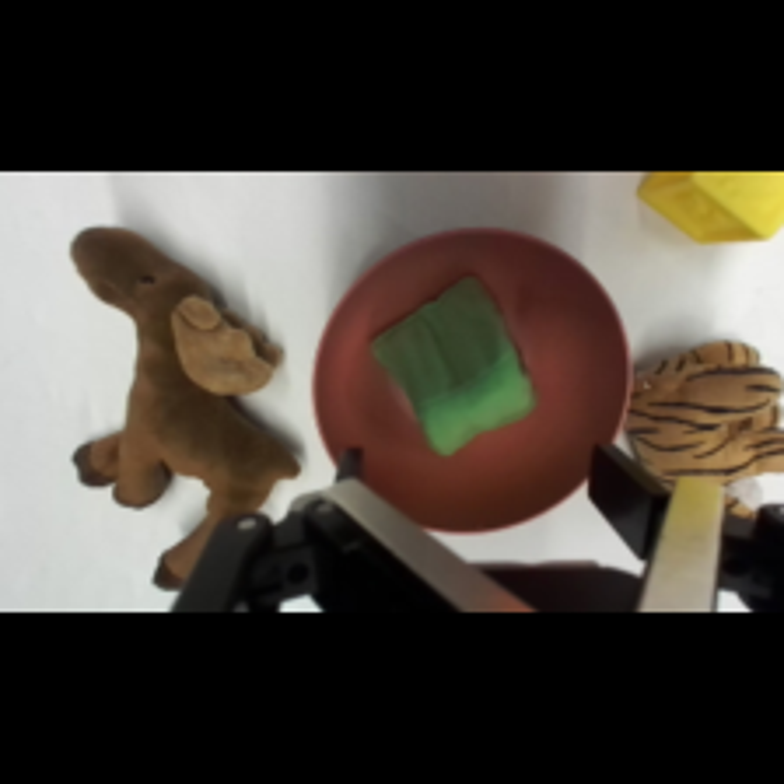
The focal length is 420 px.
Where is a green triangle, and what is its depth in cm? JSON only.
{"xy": [453, 362], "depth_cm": 24.1}
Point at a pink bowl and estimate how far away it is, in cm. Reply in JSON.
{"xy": [579, 334], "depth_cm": 25.0}
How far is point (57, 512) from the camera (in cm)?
32.6
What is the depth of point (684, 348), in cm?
28.5
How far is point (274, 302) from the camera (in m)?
0.279
